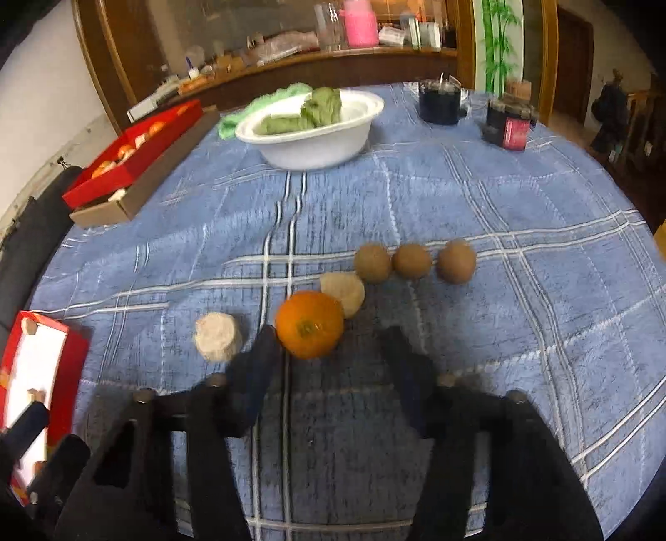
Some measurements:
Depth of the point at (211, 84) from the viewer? Approx. 0.554 m.
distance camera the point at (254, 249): Approx. 0.175 m.
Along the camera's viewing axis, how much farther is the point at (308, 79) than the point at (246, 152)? Approx. 0.229 m.
